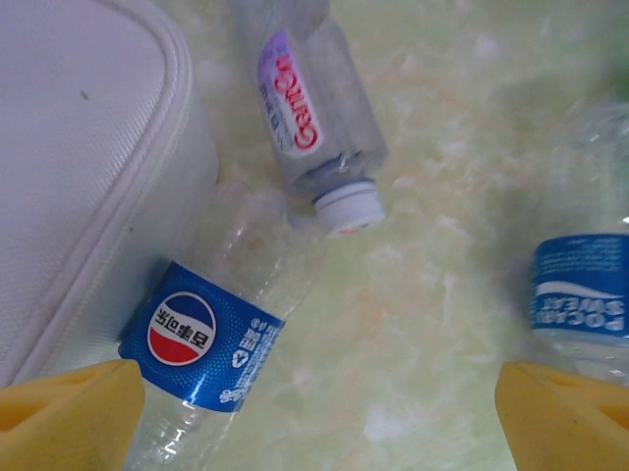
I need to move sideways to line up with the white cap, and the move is 13 mm to the right.
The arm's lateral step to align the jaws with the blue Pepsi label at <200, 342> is 44 mm to the left.
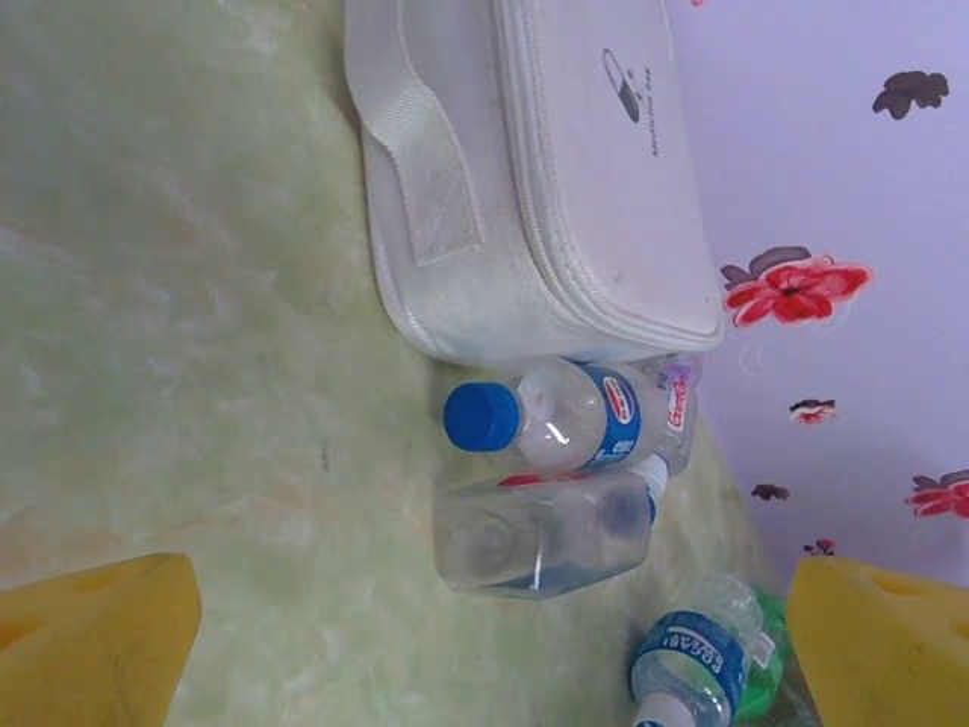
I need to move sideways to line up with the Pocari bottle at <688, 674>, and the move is 117 mm to the right.
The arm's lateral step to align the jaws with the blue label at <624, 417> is 68 mm to the right.
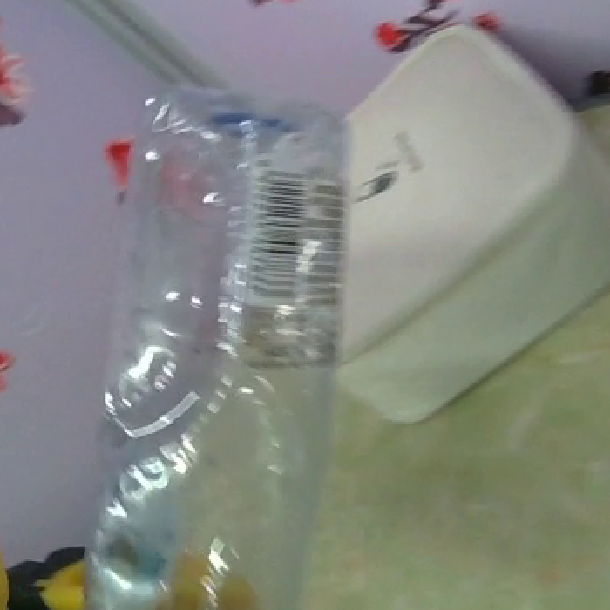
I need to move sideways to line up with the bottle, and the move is 25 mm to the left.
